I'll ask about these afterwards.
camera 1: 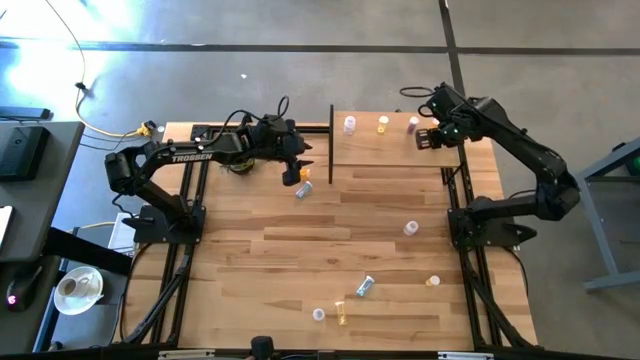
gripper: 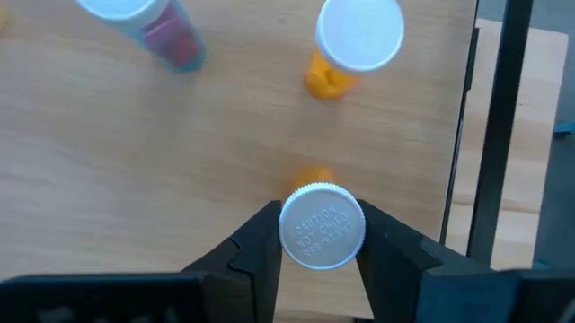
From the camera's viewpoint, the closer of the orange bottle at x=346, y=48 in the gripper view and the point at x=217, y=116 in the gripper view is the orange bottle at x=346, y=48 in the gripper view.
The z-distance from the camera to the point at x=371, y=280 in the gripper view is nine centimetres.
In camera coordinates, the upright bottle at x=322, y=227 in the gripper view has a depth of nine centimetres.
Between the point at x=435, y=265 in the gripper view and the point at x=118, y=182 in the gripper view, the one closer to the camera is the point at x=435, y=265 in the gripper view.
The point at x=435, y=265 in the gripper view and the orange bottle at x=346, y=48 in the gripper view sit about six centimetres from each other.
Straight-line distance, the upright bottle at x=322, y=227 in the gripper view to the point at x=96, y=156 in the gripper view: twelve centimetres.
